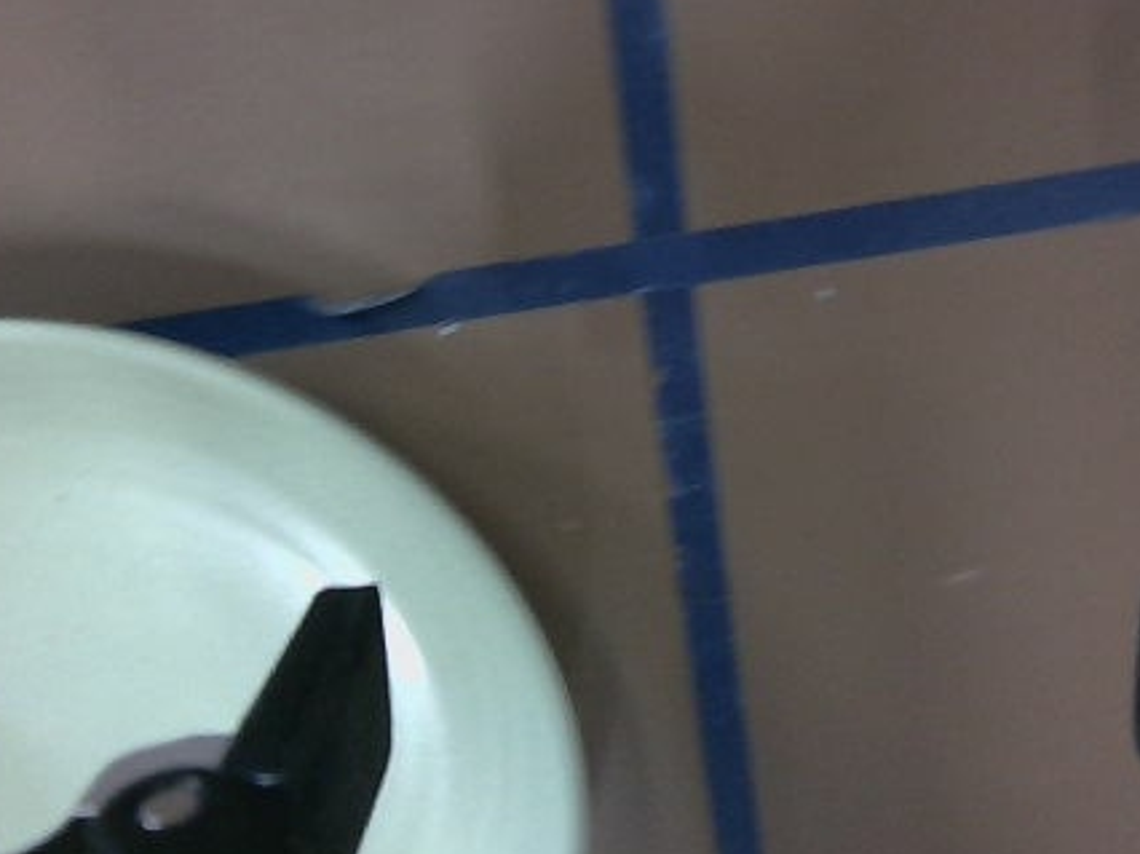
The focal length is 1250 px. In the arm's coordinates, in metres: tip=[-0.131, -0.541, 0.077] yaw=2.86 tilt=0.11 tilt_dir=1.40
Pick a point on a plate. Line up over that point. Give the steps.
Plate: pixel (68, 534)
Spot straight below the gripper: (734, 388)
Offset right in the image ≈ -0.124 m
Offset up in the image ≈ -0.023 m
Image right, in the arm's axes = (cos(yaw), sin(yaw)) = (cos(2.86), sin(2.86)) = (-0.961, 0.278)
Image up, in the arm's axes = (-sin(yaw), cos(yaw)) = (-0.278, -0.961)
Move = offset right * image right + offset up * image up = -0.124 * (-0.961, 0.278) + (-0.023) * (-0.278, -0.961) = (0.126, -0.012) m
Goal = tip + move = (-0.131, -0.541) + (0.126, -0.012) = (-0.005, -0.553) m
Length of the move = sqrt(0.126^2 + (-0.012)^2) = 0.127 m
Already lined up (within 0.02 m)? 0.127 >= 0.02, so no
